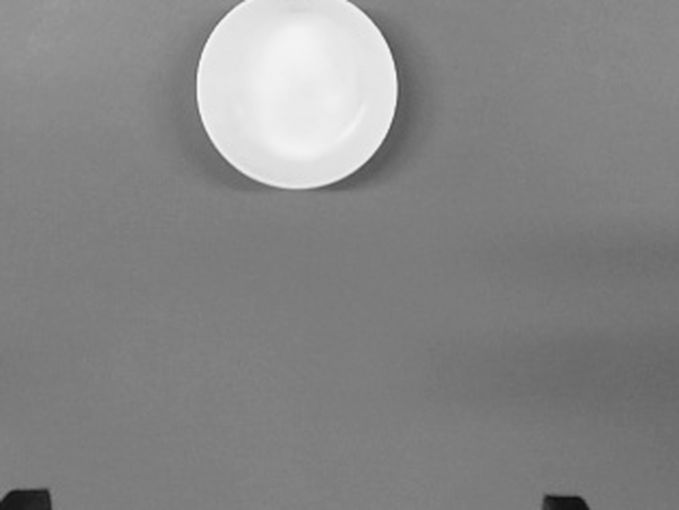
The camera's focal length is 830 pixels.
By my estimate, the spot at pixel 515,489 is 58.9 centimeters from the camera.
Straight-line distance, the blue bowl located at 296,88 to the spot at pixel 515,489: 31.7 centimeters.
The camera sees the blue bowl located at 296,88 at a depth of 52.7 centimeters.
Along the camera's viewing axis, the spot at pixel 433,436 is 58.2 centimeters out.
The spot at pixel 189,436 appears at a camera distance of 58.6 centimeters.
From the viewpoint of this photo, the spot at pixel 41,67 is 53.3 centimeters away.
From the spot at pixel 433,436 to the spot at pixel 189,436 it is 17.0 centimeters.
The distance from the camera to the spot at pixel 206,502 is 59.7 centimeters.
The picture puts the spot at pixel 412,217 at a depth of 55.0 centimeters.
